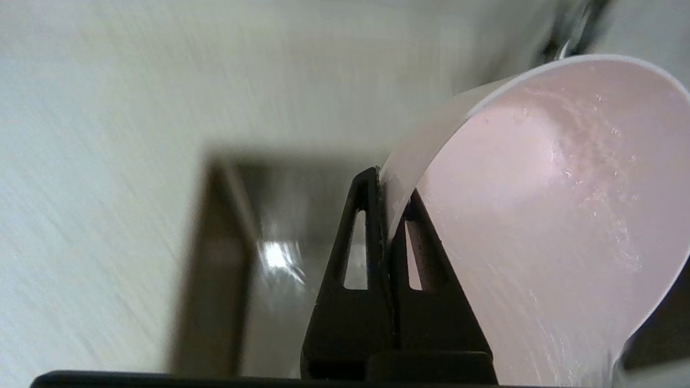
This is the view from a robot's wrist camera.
viewer distance to the spot at pixel <391, 47>:
13 in
depth reading for the spot at pixel <245, 343>:
17 in
camera-to-spot at pixel <480, 53> distance:
14 in
measured depth of the spot at pixel <169, 70>:
12 in
the spot at pixel <181, 76> depth value:
12 in
lens-to-spot at pixel <167, 193> distance:
10 in
d(the spot at pixel <245, 343>, the spot at pixel <181, 76>):
12 in
the spot at pixel <219, 174> z distance from camera:
11 in
